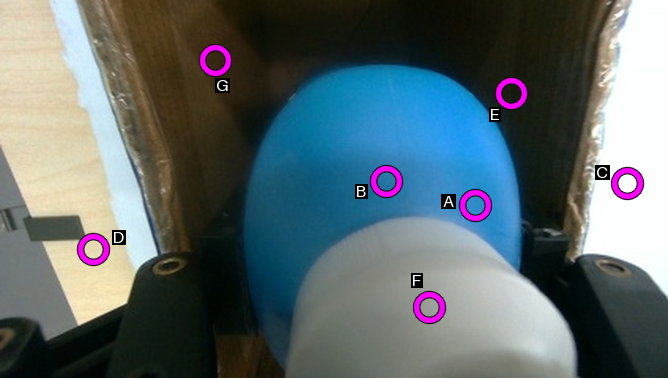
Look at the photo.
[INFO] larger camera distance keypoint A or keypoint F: Keypoint A.
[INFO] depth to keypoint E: 0.082 metres.
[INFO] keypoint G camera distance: 0.117 metres.
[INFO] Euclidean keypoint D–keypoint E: 0.325 metres.
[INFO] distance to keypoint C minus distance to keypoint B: 0.177 metres.
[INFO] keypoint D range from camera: 0.284 metres.
